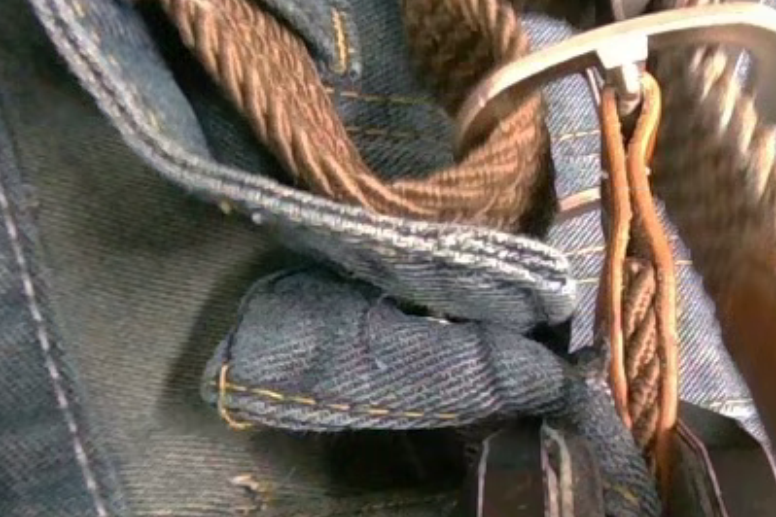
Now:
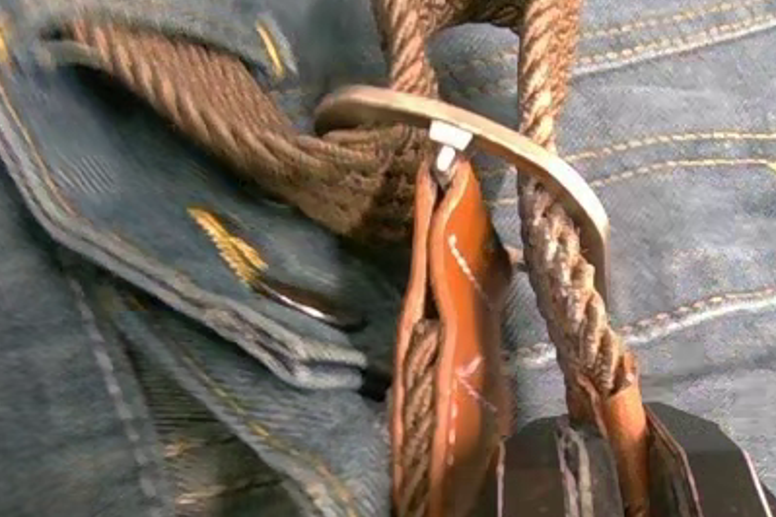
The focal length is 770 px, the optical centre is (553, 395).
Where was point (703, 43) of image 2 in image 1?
hidden
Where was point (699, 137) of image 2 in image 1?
hidden
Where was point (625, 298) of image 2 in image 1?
hidden
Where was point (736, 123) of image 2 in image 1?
hidden
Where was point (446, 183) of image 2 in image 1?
moved
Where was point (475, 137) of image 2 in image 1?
moved
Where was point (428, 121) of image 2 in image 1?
moved
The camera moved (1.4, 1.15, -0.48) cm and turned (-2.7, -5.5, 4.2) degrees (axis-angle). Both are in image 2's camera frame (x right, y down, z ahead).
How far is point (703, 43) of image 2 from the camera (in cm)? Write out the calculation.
Match in image 1: hidden, so can't triangulate
Depth by eye ≈ 19.3 cm
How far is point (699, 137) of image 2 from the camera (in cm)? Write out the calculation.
Match in image 1: hidden, so can't triangulate
Depth by eye ≈ 17.7 cm
